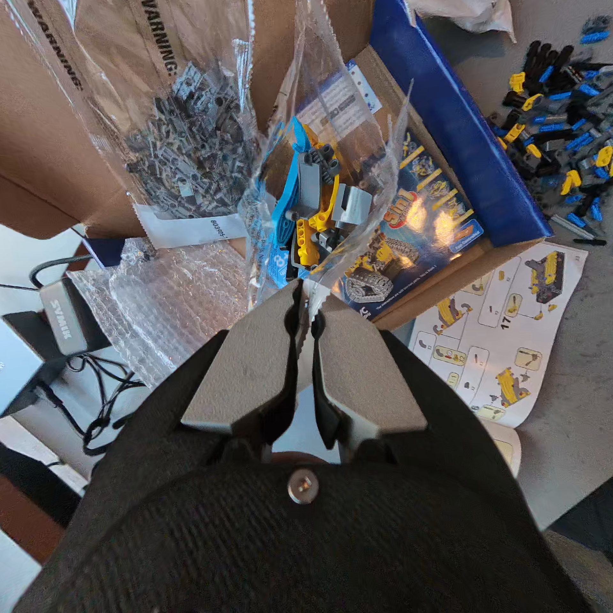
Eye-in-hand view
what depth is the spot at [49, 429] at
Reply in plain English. The distance between the lens and the spot at [49, 429] is 343 mm.
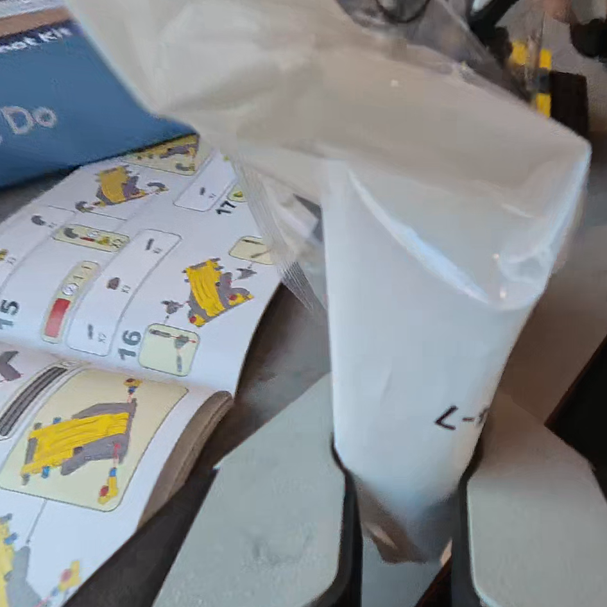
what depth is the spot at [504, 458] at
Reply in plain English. The distance between the lens and the spot at [504, 458] is 87 mm.
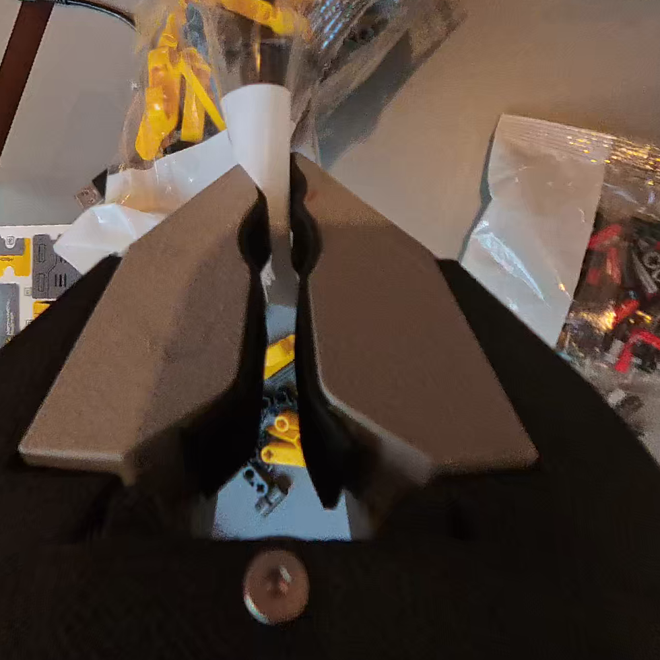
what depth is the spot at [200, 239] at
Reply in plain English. The distance between the lens and the spot at [200, 239] is 96 mm.
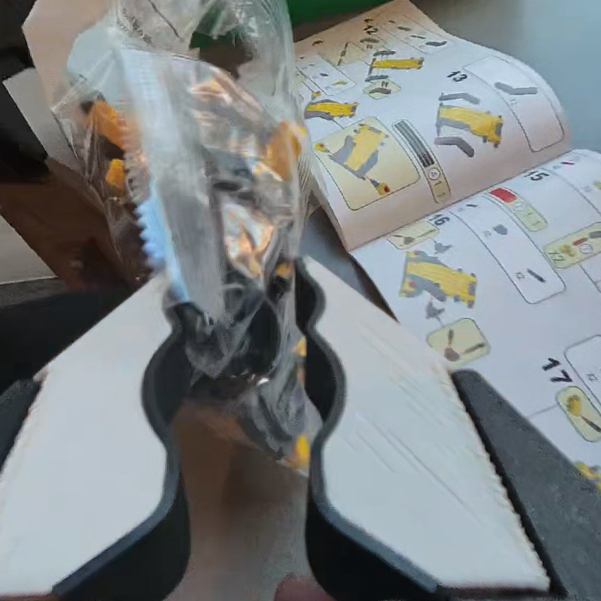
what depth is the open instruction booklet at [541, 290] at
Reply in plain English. The distance between the lens and the open instruction booklet at [541, 290] is 250 mm.
